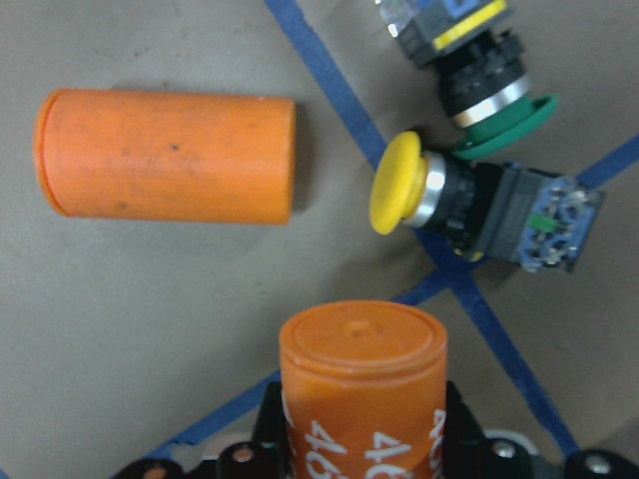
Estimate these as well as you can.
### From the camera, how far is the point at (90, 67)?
About 20.2 cm.

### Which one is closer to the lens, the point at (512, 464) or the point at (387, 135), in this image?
The point at (512, 464).

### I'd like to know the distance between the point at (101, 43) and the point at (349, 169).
About 12.1 cm.

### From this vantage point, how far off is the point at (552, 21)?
About 19.7 cm.

